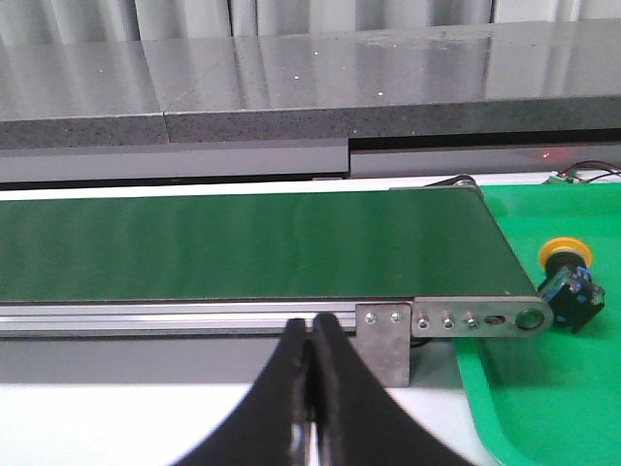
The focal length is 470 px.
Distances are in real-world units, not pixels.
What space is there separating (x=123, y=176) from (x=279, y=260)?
0.391 metres

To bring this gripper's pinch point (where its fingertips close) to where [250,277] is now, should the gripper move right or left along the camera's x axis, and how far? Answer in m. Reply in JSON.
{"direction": "left", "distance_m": 0.044}

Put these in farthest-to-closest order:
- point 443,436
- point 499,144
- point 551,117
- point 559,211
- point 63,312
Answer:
point 499,144 → point 551,117 → point 559,211 → point 63,312 → point 443,436

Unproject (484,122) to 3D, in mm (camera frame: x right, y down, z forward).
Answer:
(200, -117, 560)

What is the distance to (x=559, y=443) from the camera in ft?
0.898

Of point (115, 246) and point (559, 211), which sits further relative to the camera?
point (559, 211)

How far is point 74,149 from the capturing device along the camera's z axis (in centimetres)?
62.2

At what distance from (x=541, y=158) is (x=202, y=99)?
1.432ft

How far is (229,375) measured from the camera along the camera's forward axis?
0.337 metres

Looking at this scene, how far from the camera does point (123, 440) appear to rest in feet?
0.971

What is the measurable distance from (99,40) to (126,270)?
1071 mm

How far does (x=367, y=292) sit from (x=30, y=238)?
277mm

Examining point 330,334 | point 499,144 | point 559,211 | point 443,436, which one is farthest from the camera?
point 499,144

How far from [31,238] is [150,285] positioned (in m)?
0.138

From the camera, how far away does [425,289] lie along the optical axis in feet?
0.964

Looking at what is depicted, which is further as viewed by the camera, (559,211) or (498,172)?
(498,172)

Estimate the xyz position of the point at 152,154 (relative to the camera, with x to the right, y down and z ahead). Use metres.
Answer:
(-0.210, -0.088, 0.619)

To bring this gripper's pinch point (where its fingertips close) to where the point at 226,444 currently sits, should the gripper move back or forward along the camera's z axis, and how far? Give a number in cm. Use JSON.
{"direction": "back", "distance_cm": 5.1}

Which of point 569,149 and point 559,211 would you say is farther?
point 569,149

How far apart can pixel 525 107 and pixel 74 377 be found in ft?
1.712

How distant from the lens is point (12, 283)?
0.330 metres

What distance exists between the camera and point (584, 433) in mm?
278

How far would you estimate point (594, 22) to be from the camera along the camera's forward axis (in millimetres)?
1006

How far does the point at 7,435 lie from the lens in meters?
0.303

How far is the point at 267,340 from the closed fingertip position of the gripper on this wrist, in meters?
0.259

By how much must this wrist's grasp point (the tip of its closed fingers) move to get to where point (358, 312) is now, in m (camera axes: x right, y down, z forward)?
(0.027, 0.023, 0.175)

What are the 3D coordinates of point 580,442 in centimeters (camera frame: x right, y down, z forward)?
(15.2, 12.5, 27.3)
